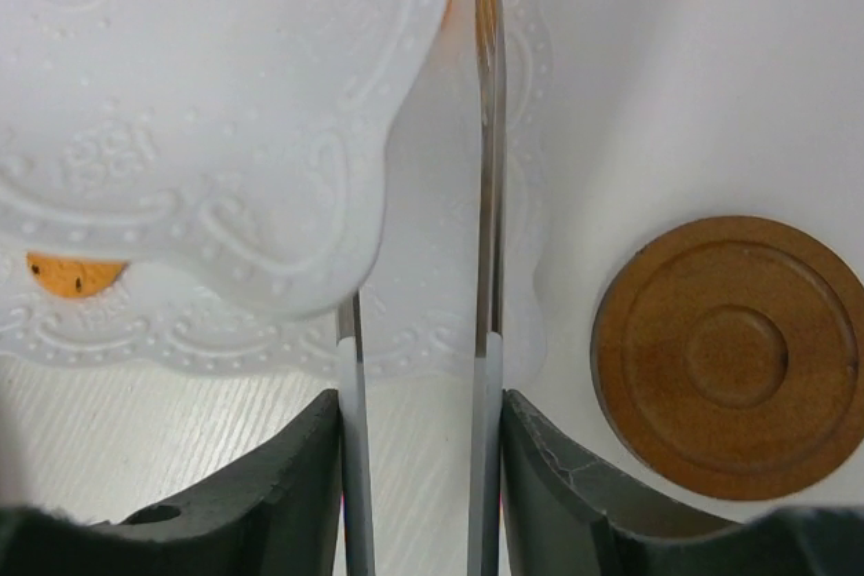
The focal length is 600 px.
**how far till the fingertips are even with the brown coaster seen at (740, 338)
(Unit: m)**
About 0.061 metres.

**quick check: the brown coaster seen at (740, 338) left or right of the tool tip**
Right!

